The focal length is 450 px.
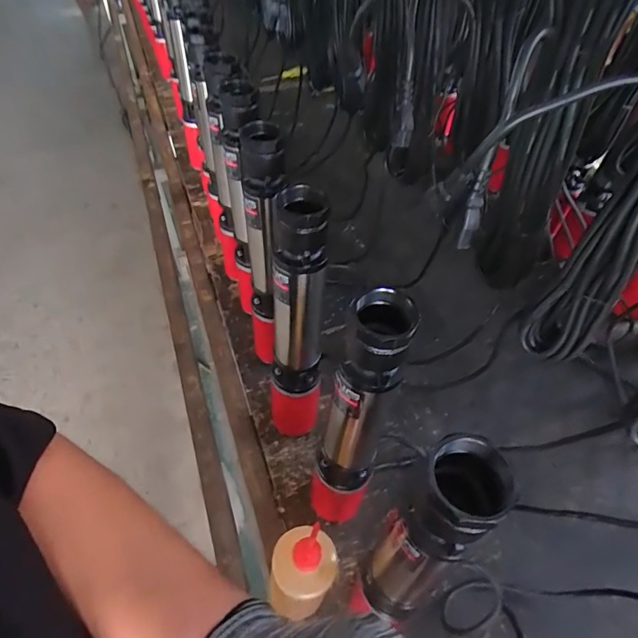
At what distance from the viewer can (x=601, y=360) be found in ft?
2.87

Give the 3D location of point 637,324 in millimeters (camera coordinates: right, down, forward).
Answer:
(625, 10, 878)

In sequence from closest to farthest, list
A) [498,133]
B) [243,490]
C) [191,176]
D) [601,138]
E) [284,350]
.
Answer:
[498,133]
[601,138]
[284,350]
[191,176]
[243,490]

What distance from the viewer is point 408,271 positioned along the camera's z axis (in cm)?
105.4

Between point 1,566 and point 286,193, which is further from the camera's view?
point 286,193

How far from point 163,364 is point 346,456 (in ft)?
4.61

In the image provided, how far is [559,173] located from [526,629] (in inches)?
22.41

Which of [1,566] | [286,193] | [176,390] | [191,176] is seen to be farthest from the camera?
[176,390]

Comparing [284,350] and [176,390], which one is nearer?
[284,350]

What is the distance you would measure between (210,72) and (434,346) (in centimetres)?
61.5

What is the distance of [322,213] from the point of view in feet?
1.45

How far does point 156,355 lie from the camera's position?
178.0 cm

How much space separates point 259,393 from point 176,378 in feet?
3.56

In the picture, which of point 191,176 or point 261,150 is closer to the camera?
point 261,150

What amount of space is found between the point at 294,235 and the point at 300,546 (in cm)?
33.2

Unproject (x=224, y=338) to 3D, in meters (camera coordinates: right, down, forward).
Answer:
(-0.186, 0.039, 0.885)

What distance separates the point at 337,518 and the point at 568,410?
0.45 metres

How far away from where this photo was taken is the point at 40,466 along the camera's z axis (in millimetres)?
329

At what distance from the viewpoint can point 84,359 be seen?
5.830 ft

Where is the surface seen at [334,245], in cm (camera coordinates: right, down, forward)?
(3.9, -18.3, 112.1)

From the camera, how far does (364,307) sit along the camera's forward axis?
378mm

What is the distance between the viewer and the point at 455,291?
101.3 cm

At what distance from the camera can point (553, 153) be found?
38.8cm
